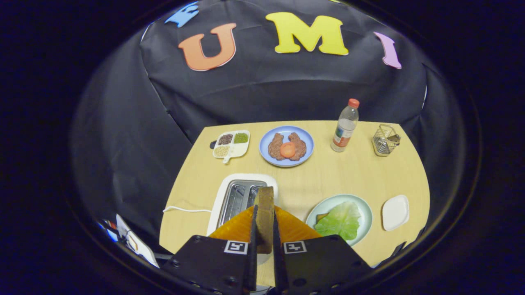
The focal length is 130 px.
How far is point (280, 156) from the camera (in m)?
0.457
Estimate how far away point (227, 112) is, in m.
0.697
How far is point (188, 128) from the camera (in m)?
0.782
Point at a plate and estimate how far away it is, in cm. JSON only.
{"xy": [285, 130], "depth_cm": 54.6}
